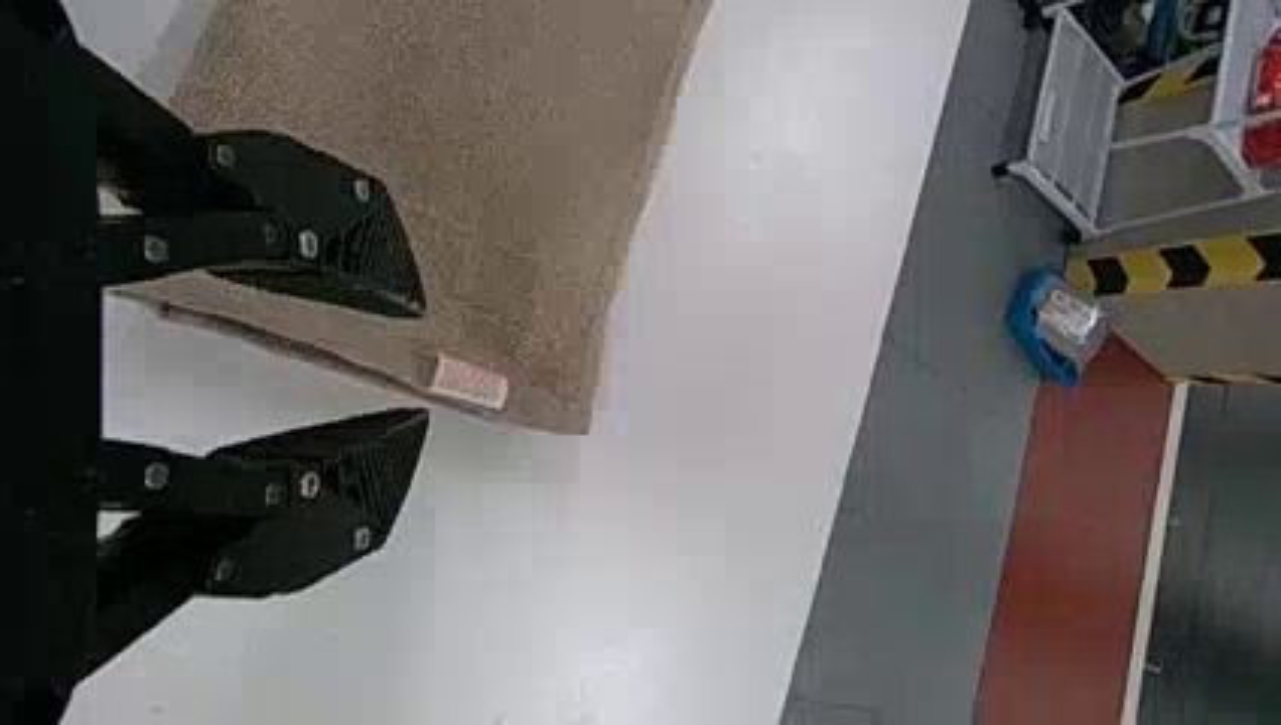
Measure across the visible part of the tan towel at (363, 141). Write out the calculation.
Real size ≈ 17.7 cm
Edge pixels: (181, 89), (637, 219)
Size in the image = √((637 − 181)² + (219 − 89)²) = 474 px
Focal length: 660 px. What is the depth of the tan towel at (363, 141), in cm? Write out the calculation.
Distance from the camera = focal length × real size ÷ size in the image = 660 × 17.7 ÷ 474 = 24.6 cm
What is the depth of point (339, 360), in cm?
22.8
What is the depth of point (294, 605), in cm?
23.6
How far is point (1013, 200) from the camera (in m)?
1.88
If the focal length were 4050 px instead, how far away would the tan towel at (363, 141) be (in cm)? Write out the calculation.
Distance from the camera = focal length × real size ÷ size in the image = 4050 × 17.7 ÷ 474 = 151.2 cm
